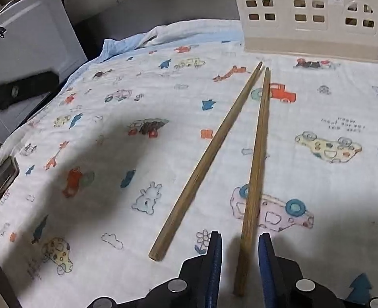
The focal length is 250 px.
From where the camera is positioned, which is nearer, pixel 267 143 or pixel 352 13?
pixel 267 143

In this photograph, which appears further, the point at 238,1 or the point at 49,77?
the point at 238,1

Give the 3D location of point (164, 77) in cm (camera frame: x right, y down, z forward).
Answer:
(-3.6, -10.5, 33.0)

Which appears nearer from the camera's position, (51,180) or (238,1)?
(51,180)

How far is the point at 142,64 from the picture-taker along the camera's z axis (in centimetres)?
40.3

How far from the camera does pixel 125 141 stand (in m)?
0.247

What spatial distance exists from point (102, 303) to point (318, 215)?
0.125 metres

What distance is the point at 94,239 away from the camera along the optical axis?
6.79 inches

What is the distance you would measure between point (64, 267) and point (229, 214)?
138 millimetres

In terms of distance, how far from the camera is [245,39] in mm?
313

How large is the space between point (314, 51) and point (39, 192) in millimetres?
373

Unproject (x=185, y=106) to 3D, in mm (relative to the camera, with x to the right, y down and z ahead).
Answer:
(-4, -50, 257)

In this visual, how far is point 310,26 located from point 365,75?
90mm

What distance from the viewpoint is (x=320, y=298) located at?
0.196 feet

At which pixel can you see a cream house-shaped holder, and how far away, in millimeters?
[310,3], 223 millimeters

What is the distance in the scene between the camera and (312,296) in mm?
62

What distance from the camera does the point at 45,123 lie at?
385 millimetres

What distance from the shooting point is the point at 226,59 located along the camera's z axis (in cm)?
31.8
